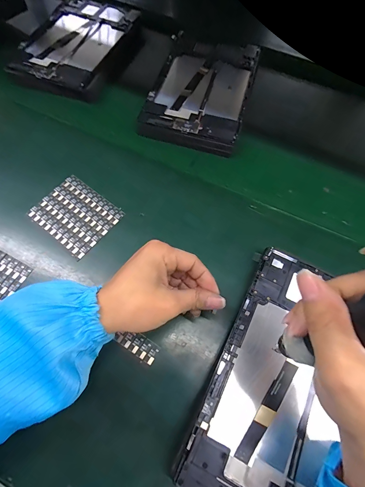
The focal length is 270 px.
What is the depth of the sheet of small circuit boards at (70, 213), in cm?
34.2
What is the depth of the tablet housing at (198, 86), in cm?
42.6
